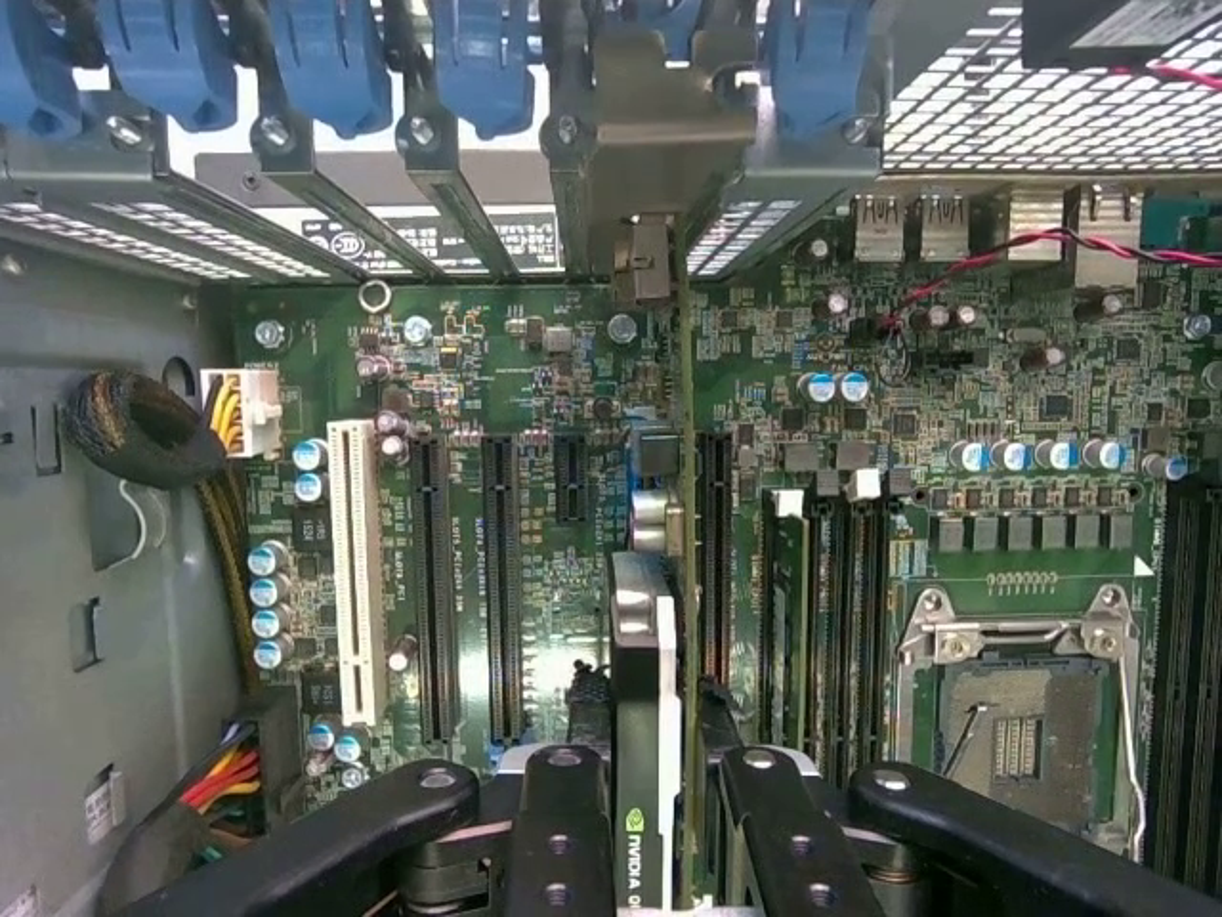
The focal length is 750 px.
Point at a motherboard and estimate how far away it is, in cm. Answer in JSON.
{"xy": [953, 383], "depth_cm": 22.0}
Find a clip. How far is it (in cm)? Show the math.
Pixel: (327, 58)
Opposite edges: (282, 76), (383, 54)
Size in the image = sqrt((383 - 282)^2 + (76 - 54)^2) = 103 px
True size: about 1.2 cm
Distance = focal length * true size / size in the image = 750 * 1.2 / 103 = 8.7 cm
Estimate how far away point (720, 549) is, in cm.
22.0
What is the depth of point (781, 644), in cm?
22.3
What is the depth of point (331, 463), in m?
0.21
